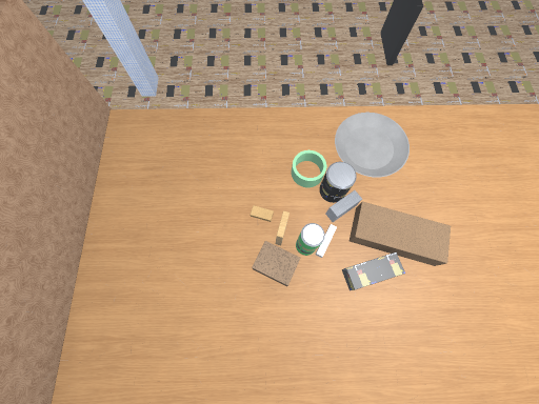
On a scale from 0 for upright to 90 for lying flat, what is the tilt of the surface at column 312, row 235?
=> About 90 deg
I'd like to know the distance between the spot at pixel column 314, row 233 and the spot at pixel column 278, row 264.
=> About 12.8 centimeters
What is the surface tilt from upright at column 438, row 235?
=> About 90 deg
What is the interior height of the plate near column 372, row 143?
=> About 2.3 centimeters
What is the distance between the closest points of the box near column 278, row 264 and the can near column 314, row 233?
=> About 1.6 centimeters
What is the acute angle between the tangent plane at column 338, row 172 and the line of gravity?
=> About 90 deg
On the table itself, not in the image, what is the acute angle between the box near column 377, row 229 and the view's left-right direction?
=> About 17 deg
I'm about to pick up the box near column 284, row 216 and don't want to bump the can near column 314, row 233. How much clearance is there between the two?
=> About 3.6 centimeters
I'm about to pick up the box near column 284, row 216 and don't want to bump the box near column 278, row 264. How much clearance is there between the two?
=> About 1.1 centimeters
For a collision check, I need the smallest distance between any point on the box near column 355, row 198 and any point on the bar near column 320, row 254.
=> About 1.2 centimeters
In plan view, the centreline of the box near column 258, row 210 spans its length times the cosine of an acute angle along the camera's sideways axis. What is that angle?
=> About 16 deg
